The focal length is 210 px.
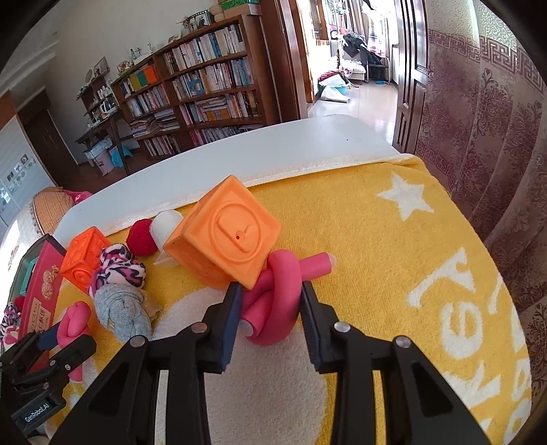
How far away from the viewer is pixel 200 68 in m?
1.111

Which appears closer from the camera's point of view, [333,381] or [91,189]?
[333,381]

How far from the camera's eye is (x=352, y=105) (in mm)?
2213

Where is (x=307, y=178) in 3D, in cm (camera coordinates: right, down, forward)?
(4.2, -6.1, 22.3)

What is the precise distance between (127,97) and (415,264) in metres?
2.468

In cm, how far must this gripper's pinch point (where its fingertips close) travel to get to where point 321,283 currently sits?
4.0

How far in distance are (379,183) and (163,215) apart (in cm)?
21.9

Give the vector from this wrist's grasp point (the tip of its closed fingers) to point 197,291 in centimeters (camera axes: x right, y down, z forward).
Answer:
(-6.0, 1.0, 3.3)

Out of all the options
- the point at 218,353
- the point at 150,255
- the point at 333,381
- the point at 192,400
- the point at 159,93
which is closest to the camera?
the point at 192,400

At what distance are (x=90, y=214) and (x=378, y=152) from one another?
21.32 inches

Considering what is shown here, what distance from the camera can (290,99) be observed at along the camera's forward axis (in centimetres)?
129.2

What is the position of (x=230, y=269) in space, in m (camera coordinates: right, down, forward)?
(-0.021, 0.019, 0.111)

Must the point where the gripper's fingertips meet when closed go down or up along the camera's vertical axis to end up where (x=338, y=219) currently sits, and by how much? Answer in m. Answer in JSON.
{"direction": "up", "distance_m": 0.049}

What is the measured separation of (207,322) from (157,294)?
0.112 m

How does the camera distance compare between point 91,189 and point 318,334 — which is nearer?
point 318,334

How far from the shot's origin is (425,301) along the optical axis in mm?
114

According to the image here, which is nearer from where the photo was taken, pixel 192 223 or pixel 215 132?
pixel 192 223

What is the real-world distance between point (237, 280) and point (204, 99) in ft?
5.557

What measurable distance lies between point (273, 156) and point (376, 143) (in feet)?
0.519

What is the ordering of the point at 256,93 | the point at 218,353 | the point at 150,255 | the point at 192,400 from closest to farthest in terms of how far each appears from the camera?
the point at 192,400
the point at 218,353
the point at 150,255
the point at 256,93

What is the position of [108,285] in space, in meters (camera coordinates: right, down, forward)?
(-0.127, 0.041, 0.126)

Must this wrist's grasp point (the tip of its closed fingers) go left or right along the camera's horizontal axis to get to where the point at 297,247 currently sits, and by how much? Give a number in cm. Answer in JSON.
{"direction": "right", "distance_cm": 2.2}

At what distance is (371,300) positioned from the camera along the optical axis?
12.8 centimetres

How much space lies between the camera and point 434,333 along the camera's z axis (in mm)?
97

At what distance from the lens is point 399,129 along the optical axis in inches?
40.83

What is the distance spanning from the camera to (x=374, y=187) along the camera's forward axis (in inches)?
7.70

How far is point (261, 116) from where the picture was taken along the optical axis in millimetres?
1311
